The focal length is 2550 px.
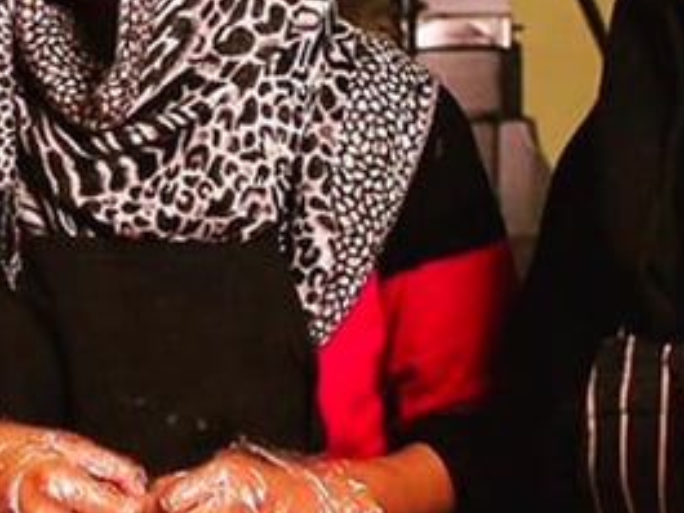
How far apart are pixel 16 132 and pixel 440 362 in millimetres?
387

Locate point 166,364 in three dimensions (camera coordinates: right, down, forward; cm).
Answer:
(-14, 8, 196)

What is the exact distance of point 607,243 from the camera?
1.83 meters

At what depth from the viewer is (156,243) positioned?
2.00 metres

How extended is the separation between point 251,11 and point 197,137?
109mm

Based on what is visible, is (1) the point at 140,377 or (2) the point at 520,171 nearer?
(1) the point at 140,377

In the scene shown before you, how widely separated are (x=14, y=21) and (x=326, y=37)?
25 centimetres

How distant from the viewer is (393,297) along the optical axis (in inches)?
81.8

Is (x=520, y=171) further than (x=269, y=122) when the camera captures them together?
Yes

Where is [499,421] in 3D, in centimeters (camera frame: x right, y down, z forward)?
(13, 13, 204)

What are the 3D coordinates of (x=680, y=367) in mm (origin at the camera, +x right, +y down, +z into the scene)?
(236, 77, 1792)

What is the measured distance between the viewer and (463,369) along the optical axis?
207cm

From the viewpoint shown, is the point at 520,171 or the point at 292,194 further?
the point at 520,171

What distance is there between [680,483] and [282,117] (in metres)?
0.44

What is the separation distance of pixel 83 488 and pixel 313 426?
9.8 inches

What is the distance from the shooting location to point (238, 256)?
2003 mm

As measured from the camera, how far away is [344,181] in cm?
203

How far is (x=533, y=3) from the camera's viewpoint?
2.72 m

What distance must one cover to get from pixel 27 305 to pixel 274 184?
0.22 metres

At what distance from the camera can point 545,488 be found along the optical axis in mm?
1937

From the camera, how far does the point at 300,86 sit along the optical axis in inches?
79.6
